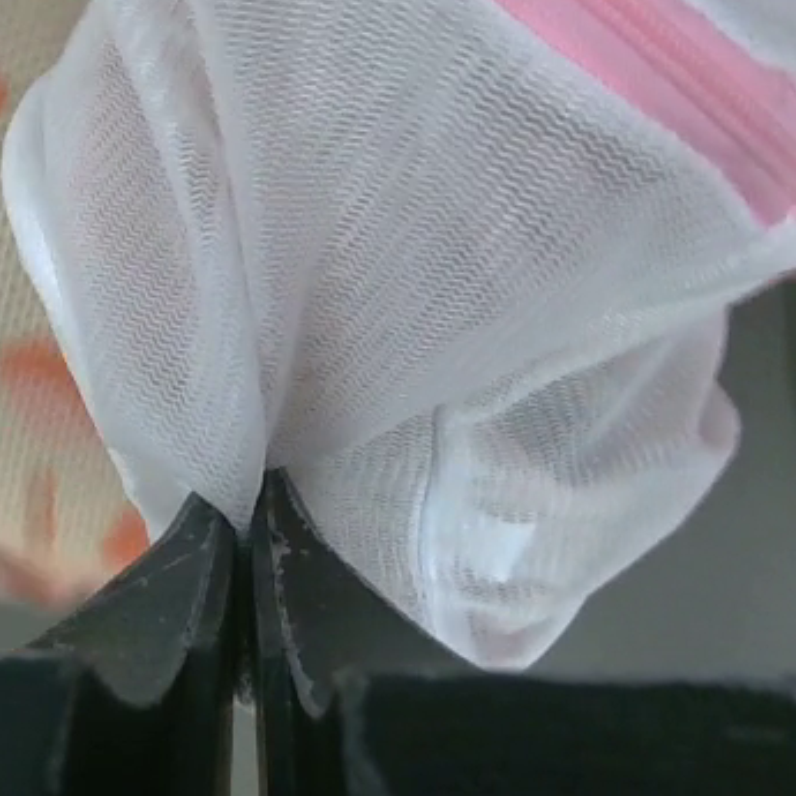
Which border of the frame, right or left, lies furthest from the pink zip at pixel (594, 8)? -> left
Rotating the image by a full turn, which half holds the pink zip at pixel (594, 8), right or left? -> right
